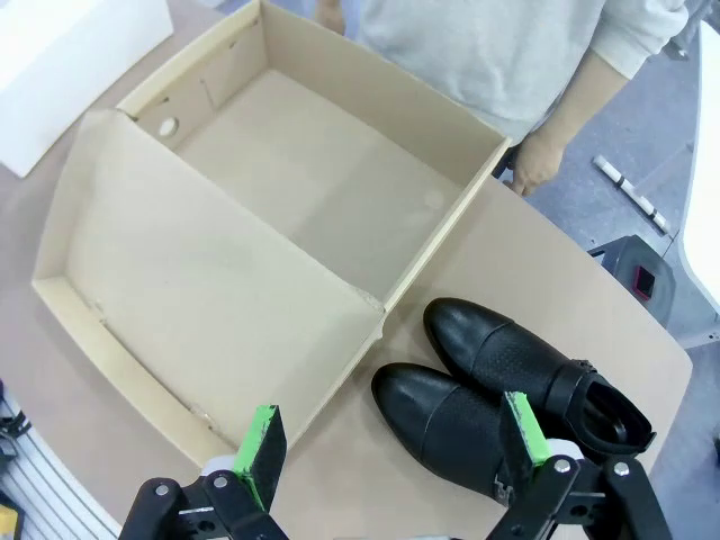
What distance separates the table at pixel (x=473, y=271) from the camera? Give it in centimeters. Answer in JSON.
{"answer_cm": 44.1}
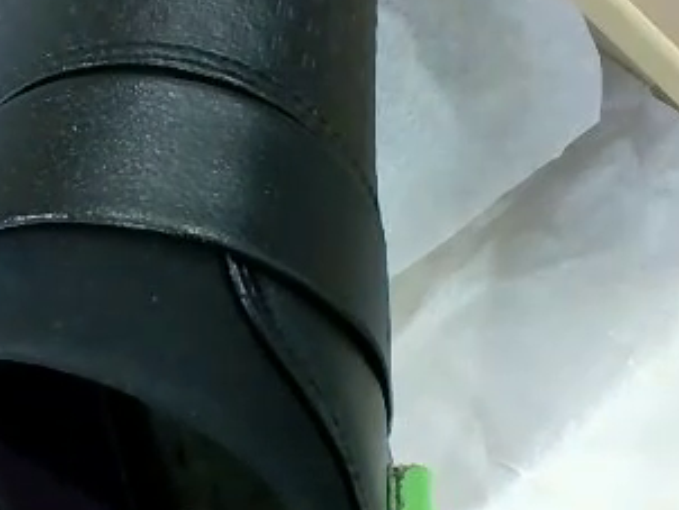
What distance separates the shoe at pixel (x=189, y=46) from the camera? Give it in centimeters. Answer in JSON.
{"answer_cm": 10.2}
